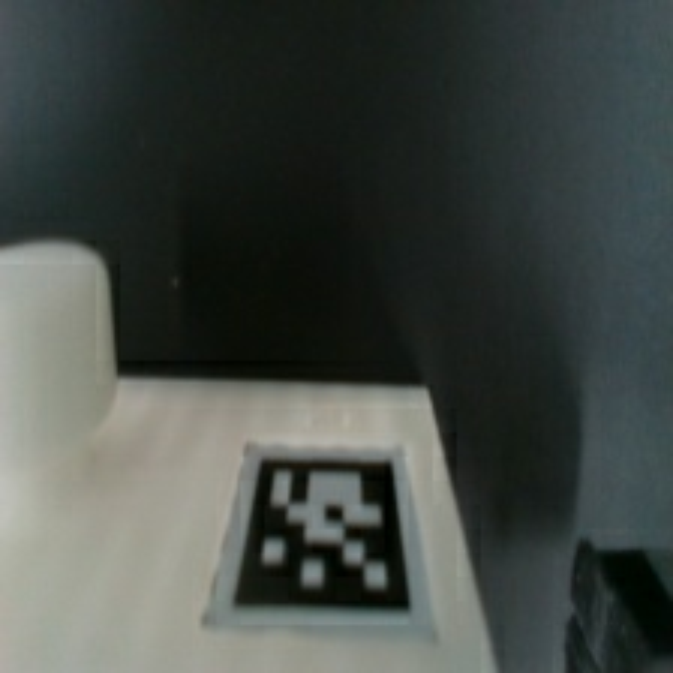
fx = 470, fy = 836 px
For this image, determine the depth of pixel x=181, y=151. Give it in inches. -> 3.2 inches
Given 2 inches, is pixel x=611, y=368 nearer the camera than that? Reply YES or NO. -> NO
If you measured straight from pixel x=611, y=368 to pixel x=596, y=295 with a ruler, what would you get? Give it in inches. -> 0.3 inches
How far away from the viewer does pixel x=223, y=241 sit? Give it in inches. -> 3.3 inches
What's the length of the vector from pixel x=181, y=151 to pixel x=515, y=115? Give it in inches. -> 2.2 inches
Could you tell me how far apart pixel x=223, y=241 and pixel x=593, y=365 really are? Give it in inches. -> 2.7 inches
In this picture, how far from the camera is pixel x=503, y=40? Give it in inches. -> 3.0 inches
